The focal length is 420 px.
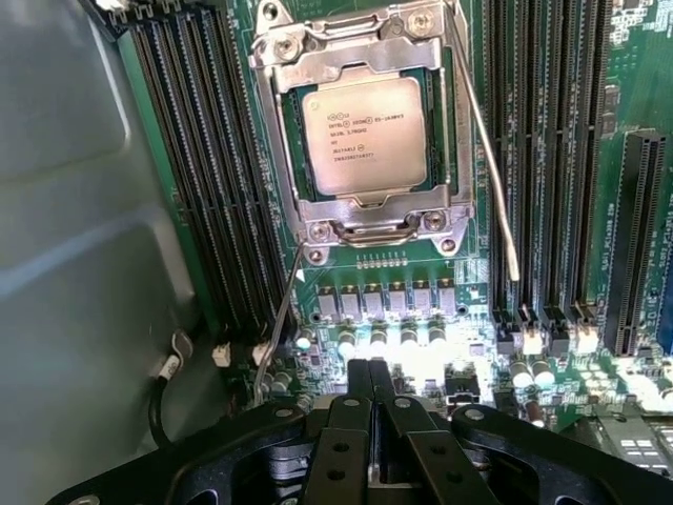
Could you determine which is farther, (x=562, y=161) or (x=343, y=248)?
(x=343, y=248)

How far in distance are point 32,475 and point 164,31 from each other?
0.153m

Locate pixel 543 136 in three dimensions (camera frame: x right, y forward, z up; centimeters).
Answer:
(7.5, 14.8, 4.4)

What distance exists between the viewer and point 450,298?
0.175m

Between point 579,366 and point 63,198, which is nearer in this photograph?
point 63,198

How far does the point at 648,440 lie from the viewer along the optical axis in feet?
0.603

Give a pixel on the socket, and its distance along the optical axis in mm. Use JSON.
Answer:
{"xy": [373, 216], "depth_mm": 165}

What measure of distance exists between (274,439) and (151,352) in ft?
0.342

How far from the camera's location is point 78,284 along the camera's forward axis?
0.140 m

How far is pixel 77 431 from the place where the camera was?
137mm

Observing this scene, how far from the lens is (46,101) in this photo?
0.131m

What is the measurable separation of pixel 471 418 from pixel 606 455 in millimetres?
28

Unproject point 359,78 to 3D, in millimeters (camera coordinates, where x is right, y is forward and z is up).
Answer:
(8, 146, 63)

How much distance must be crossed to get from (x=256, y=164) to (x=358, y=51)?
0.193ft

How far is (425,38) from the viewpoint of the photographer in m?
0.139

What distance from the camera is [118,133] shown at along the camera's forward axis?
162 mm

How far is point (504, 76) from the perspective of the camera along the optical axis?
5.62 inches

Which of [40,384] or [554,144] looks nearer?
[40,384]
